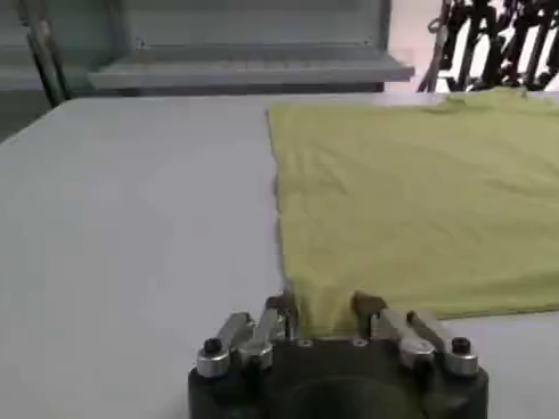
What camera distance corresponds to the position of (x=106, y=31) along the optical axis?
3.874ft

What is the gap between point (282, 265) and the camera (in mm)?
262

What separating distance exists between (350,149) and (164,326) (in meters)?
0.274

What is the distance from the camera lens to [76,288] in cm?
24.8

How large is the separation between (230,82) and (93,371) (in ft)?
3.083

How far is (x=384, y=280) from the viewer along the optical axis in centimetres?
24.2

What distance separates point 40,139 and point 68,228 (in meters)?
0.219

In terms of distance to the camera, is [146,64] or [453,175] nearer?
[453,175]

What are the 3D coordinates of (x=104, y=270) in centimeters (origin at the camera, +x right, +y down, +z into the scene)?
(-11.9, 4.2, 26.2)

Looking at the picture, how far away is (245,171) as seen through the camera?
0.383 meters

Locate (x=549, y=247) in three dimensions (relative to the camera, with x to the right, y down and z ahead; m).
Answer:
(0.199, 0.028, 0.264)

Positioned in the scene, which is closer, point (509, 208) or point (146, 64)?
point (509, 208)

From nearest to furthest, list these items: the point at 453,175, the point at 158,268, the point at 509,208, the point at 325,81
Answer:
1. the point at 158,268
2. the point at 509,208
3. the point at 453,175
4. the point at 325,81

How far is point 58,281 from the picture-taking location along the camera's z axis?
0.254 m

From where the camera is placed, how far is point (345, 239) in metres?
0.279

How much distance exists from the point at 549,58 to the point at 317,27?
0.887 metres

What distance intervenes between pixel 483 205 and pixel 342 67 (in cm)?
83.8

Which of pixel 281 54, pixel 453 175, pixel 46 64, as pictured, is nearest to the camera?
pixel 453 175

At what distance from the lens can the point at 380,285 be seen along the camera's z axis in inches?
9.37

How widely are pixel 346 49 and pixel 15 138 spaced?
105.2 centimetres

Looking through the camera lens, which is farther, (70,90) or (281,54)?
(281,54)

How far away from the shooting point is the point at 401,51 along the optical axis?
137.1 centimetres

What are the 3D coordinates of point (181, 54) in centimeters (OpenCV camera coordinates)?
(-30.6, -49.0, 119.8)
